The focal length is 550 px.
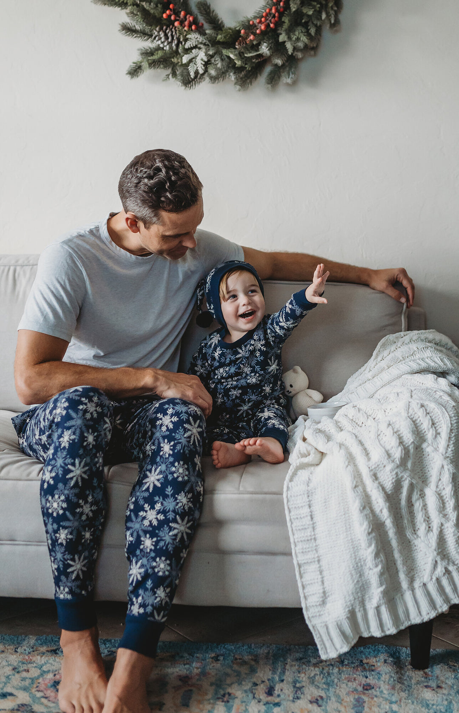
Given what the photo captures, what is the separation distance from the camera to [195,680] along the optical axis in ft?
3.44

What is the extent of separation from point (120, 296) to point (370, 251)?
2.86ft

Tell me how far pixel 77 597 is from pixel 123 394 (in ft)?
1.41

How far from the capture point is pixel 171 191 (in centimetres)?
126

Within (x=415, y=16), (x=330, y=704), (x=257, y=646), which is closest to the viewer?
(x=330, y=704)

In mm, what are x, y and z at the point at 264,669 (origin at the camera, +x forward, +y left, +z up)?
(1088, -69, -616)

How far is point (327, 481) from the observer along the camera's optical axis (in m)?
1.03

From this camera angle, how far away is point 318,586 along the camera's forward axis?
39.6 inches

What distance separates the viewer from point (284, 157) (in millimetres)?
1815

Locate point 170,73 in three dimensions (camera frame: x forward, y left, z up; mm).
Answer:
(1799, 192, 922)

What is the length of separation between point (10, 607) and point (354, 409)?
3.17ft

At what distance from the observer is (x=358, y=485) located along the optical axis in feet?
3.29

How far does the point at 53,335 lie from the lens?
125 centimetres

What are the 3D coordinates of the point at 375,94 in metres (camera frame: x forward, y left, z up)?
(1.75, -0.46, 0.83)

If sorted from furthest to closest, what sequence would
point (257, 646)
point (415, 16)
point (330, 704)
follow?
1. point (415, 16)
2. point (257, 646)
3. point (330, 704)

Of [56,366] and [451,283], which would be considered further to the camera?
[451,283]

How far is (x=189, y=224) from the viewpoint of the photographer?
1.30 metres

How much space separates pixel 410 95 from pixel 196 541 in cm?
149

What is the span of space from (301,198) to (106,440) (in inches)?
43.9

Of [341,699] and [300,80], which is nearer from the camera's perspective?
[341,699]

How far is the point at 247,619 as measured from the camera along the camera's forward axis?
129cm

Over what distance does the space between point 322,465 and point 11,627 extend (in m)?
0.81
